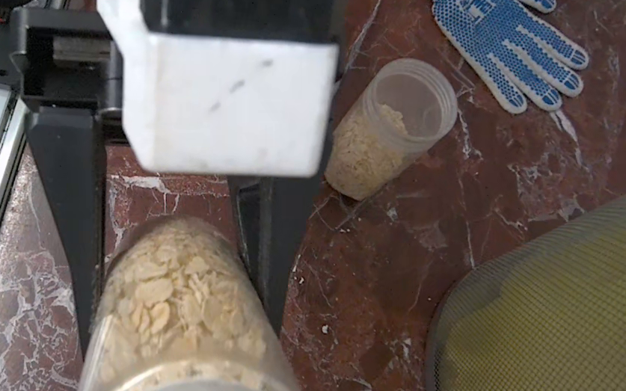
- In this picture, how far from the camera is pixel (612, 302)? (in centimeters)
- 29.7cm
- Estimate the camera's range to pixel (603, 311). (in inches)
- 11.8in
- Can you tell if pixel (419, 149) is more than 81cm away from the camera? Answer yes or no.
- No
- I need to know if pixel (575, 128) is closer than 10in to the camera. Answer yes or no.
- No
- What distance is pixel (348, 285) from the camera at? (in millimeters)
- 466mm
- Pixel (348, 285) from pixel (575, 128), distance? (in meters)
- 0.305m
